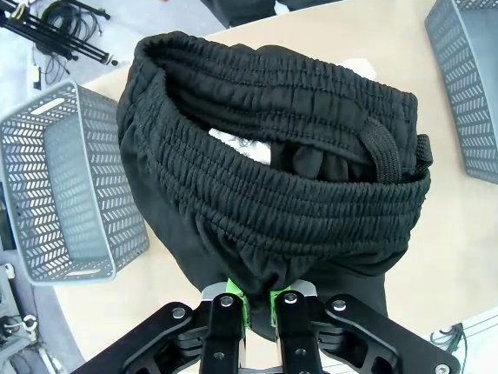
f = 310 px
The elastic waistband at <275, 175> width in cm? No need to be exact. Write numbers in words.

seven centimetres

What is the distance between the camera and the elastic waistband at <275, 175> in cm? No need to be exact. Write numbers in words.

ten centimetres

